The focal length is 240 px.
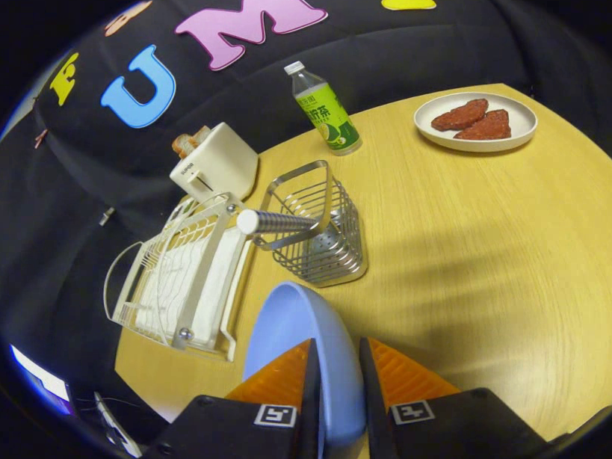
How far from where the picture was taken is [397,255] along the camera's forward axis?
0.242m

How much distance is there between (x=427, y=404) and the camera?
5.5 centimetres

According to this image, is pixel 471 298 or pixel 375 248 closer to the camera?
pixel 471 298

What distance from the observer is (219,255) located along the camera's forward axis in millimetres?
425

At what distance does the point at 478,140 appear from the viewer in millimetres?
236

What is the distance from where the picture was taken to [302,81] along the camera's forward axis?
328 millimetres

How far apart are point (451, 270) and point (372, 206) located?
5.82 inches

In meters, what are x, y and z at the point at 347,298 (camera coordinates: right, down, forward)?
(0.043, 0.083, 0.244)

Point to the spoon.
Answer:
(275, 223)

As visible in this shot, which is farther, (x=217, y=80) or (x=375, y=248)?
(x=217, y=80)

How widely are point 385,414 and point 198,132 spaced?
624 mm

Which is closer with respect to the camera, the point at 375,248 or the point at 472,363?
the point at 472,363

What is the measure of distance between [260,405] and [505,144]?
369 millimetres

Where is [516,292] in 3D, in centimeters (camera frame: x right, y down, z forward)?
(17.3, 5.8, 14.0)

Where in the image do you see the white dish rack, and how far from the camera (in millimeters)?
(181, 279), 454 millimeters

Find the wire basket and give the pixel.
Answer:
(320, 238)

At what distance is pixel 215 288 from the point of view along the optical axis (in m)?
0.371

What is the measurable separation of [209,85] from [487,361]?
84.6cm

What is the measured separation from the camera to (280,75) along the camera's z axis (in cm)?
52.7

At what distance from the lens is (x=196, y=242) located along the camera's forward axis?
1.696ft

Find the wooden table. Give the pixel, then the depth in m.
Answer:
(489, 265), 0.172 m
